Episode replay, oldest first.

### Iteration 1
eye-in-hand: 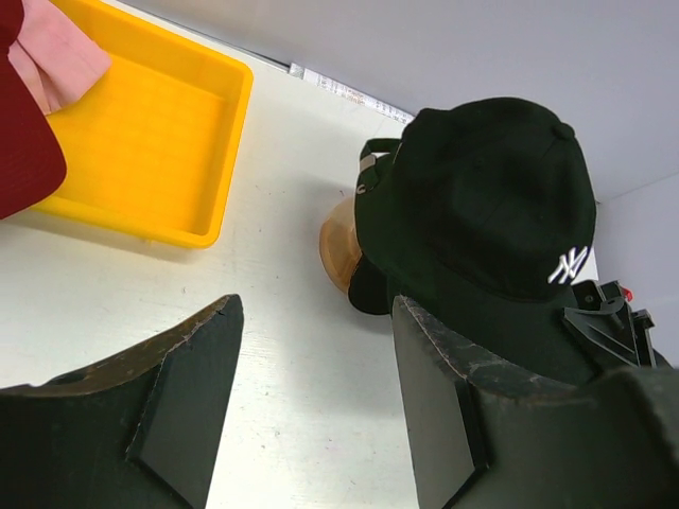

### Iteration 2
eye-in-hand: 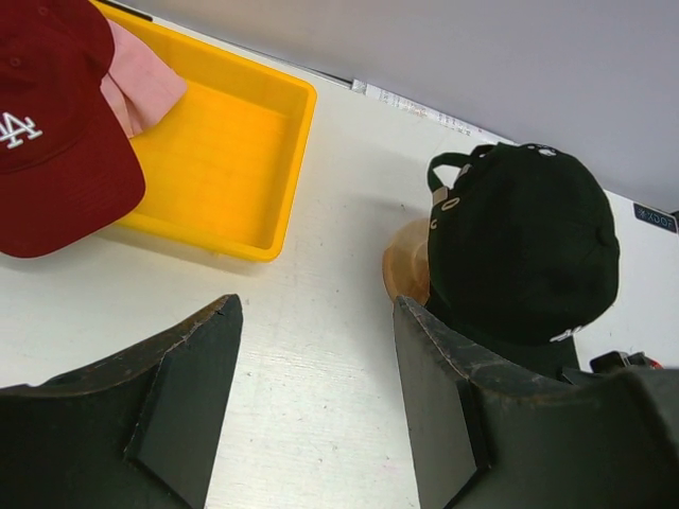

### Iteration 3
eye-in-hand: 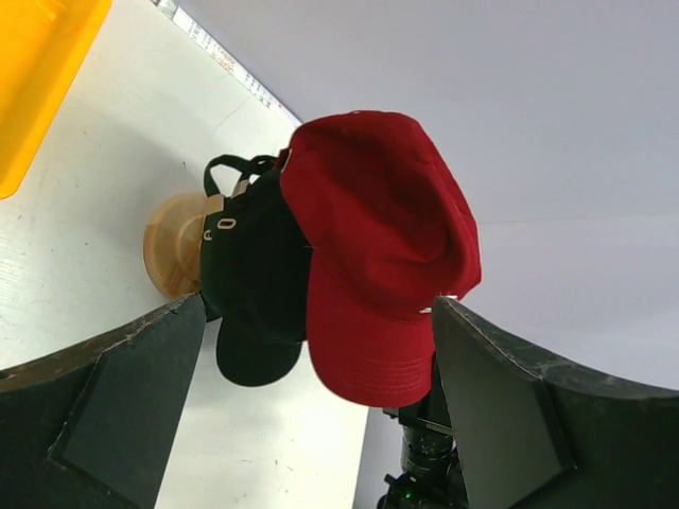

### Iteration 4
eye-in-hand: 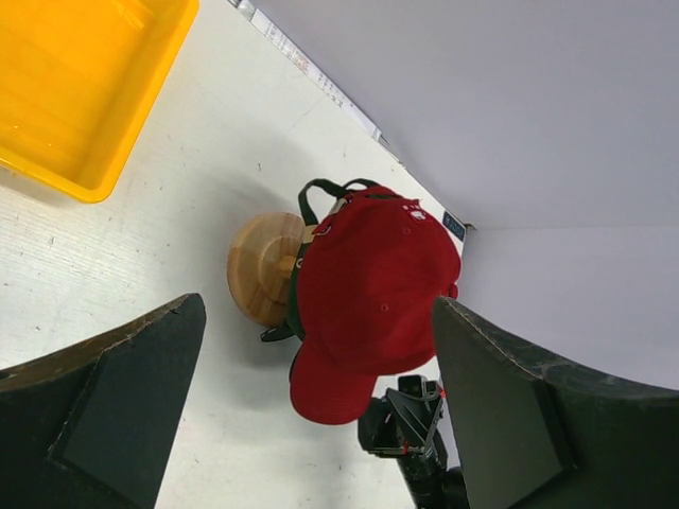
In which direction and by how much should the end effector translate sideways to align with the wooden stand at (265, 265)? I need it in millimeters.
81 mm left
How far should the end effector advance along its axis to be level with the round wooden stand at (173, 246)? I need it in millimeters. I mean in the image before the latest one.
257 mm
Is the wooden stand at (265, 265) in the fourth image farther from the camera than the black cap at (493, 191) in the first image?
yes
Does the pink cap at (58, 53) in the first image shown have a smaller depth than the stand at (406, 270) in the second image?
yes
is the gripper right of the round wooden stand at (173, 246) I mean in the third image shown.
yes
